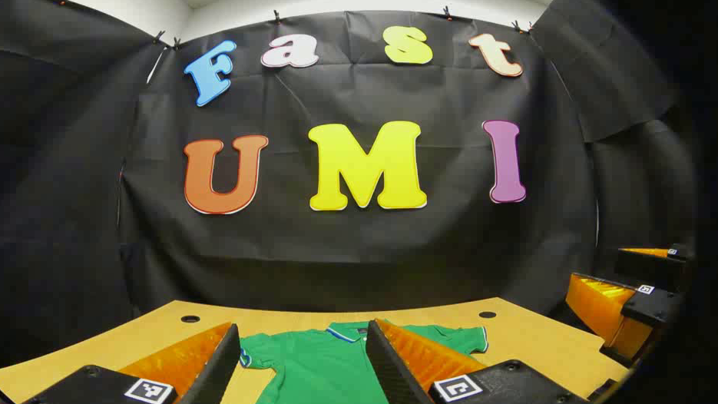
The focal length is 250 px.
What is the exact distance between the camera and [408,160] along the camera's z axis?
71.6 centimetres

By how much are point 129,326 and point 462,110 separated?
120.9 centimetres

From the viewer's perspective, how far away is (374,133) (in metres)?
0.732

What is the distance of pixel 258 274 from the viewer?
25.89 inches

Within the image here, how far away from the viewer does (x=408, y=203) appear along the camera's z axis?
0.705m

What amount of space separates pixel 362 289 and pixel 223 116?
2.620 feet

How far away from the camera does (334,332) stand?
508mm

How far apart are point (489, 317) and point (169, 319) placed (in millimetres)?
877

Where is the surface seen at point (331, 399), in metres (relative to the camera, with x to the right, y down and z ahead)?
(-0.021, 0.342, 0.263)

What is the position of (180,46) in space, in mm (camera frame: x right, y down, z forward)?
(-768, -875, 702)

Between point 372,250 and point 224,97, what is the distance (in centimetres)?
78.2

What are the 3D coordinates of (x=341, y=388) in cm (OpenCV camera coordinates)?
(-0.8, 34.3, 29.4)

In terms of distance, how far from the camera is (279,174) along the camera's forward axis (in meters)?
0.724

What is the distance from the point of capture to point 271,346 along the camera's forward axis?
405 millimetres

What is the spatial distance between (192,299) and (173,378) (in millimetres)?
789

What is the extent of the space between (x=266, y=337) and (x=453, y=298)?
57.0cm

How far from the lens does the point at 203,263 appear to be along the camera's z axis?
0.633 meters

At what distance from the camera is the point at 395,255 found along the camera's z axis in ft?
2.240
